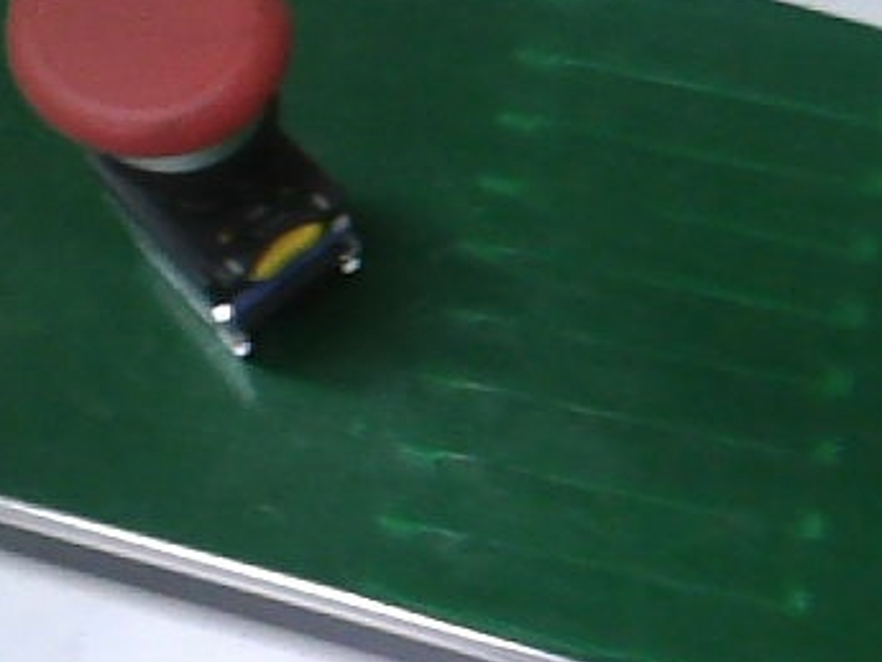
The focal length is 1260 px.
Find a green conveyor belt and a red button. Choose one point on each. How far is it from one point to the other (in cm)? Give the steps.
Green conveyor belt: at (860, 384), depth ~ 24.5 cm
Red button: at (149, 34), depth ~ 17.3 cm
Offset across the image ~ 12.3 cm
Depth offset = 24.5 - 17.3 = 7.2 cm
Straight-line distance = sqrt(offset across the image**2 + depth offset**2) = sqrt(12.3**2 + 7.2**2) = 14.3 cm
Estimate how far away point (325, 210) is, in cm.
21.4
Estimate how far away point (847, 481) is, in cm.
23.9
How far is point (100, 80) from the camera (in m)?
0.171
